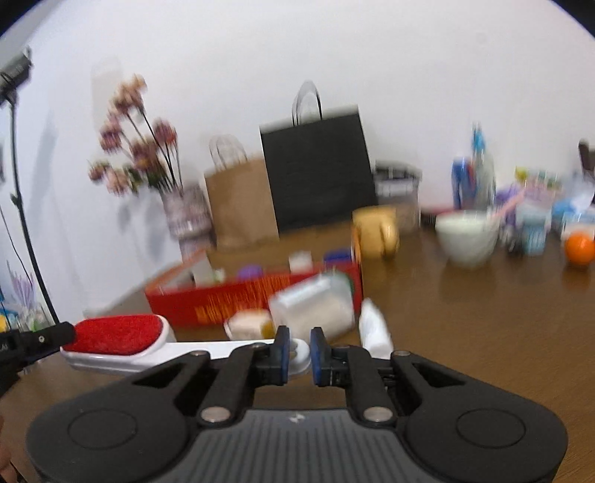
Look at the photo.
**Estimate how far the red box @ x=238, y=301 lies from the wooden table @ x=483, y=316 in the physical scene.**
The real-world distance between the wooden table @ x=483, y=316 and the red box @ x=238, y=301 is approximately 312 millimeters.

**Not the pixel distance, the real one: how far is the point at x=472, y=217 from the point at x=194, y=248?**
Straight-line distance, the point at x=472, y=217 to the point at x=194, y=248: 719 millimeters.

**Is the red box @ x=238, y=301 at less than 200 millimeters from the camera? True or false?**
false

